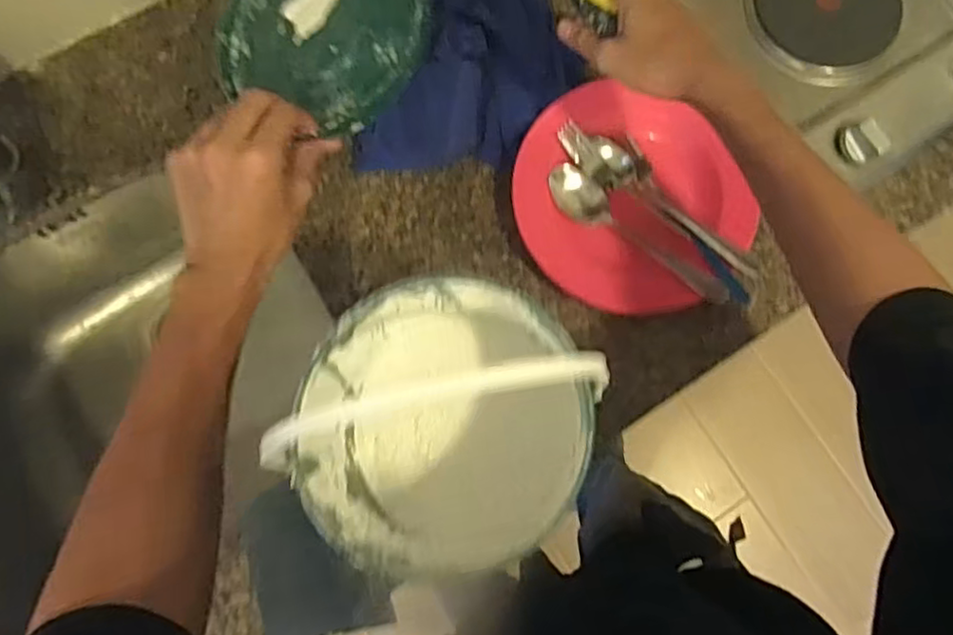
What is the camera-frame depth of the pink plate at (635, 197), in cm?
60.1
